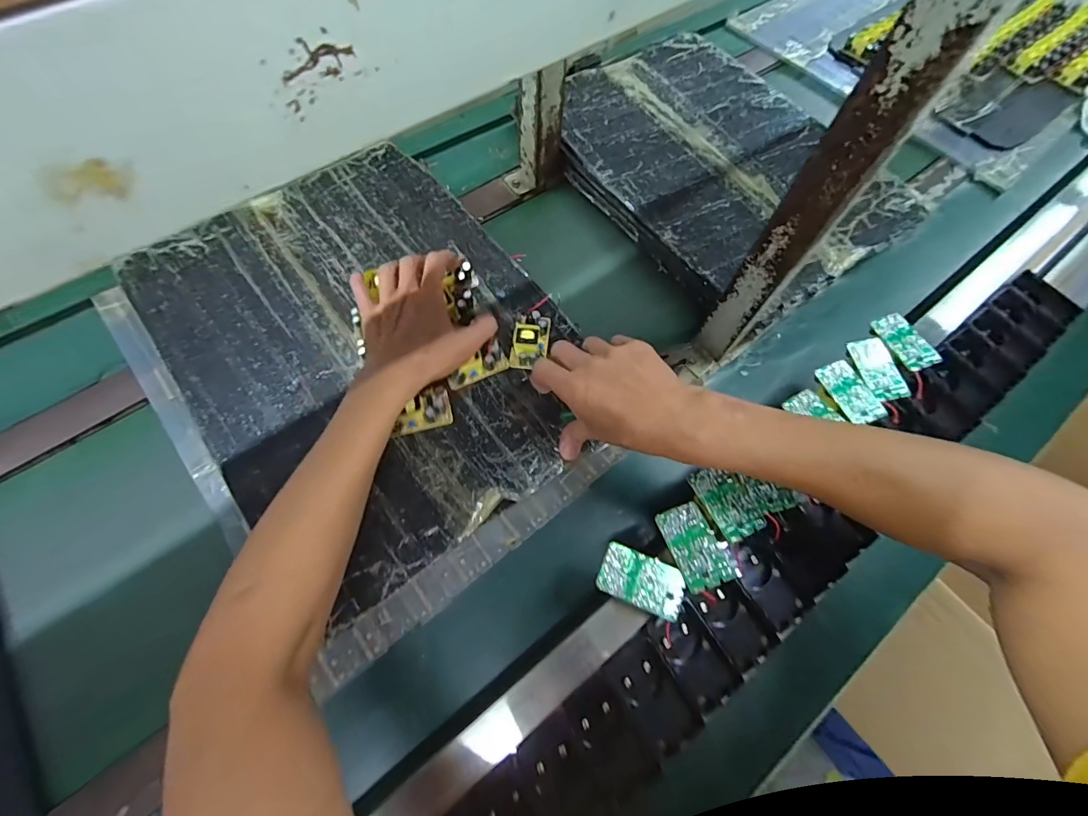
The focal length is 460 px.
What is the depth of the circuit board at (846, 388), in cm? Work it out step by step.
Edge pixels: (825, 365), (874, 422)
Actual size ≈ 7.1 cm
Size in pixels = sqrt((874 - 825)^2 + (422 - 365)^2) = 75 px
Distance = focal length * actual size / size in pixels = 460 * 7.1 / 75 = 43.5 cm
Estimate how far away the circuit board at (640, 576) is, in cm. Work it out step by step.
Edge pixels: (601, 564), (683, 600)
Actual size ≈ 7.0 cm
Size in pixels = sqrt((683 - 601)^2 + (600 - 564)^2) = 90 px
Distance = focal length * actual size / size in pixels = 460 * 7.0 / 90 = 35.8 cm
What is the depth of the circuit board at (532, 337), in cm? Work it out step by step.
Edge pixels: (534, 311), (526, 370)
Actual size ≈ 6.2 cm
Size in pixels = sqrt((534 - 526)^2 + (370 - 311)^2) = 60 px
Distance = focal length * actual size / size in pixels = 460 * 6.2 / 60 = 47.5 cm
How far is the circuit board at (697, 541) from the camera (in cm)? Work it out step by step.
Edge pixels: (677, 506), (717, 587)
Actual size ≈ 7.2 cm
Size in pixels = sqrt((717 - 677)^2 + (587 - 506)^2) = 90 px
Distance = focal length * actual size / size in pixels = 460 * 7.2 / 90 = 36.8 cm
